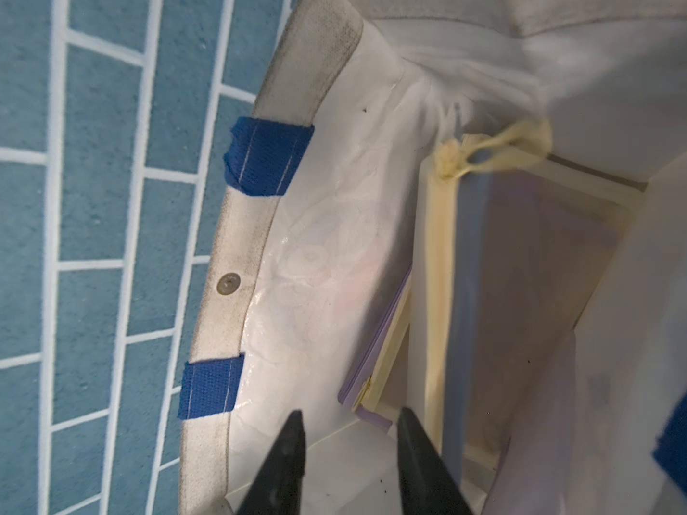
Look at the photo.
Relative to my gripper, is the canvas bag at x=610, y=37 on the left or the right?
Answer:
right
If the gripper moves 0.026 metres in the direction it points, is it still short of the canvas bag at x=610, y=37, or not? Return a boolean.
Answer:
true
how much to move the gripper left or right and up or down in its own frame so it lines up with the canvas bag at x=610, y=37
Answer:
0.073 metres to the right, 0.094 metres up
